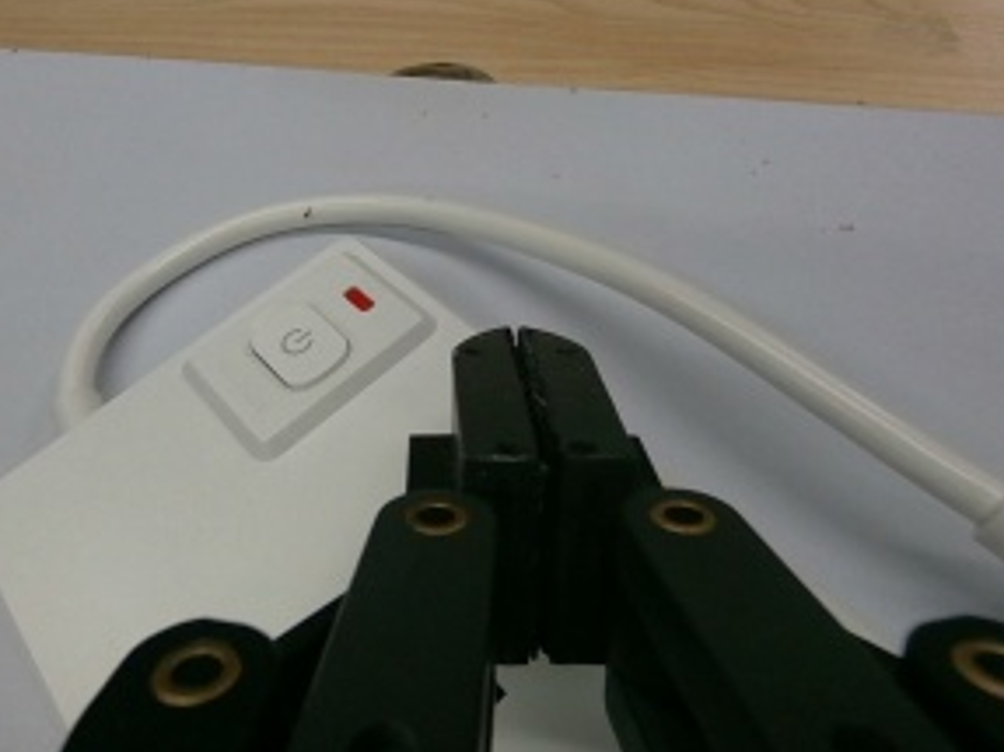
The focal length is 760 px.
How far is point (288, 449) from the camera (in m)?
0.123
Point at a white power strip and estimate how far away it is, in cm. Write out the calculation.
Pixel: (190, 512)
Endpoints: (25, 638), (468, 326)
Apparent size = sqrt((468 - 25)^2 + (638 - 326)^2) = 542 px
Actual size ≈ 8.3 cm
Distance = focal length * actual size / apparent size = 760 * 8.3 / 542 = 11.6 cm
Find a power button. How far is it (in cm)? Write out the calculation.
Pixel: (299, 344)
Endpoints: (271, 369), (320, 319)
Apparent size = sqrt((320 - 271)^2 + (369 - 319)^2) = 70 px
Actual size ≈ 1.2 cm
Distance = focal length * actual size / apparent size = 760 * 1.2 / 70 = 13.0 cm
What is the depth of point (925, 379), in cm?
14.2
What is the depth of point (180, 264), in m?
0.183
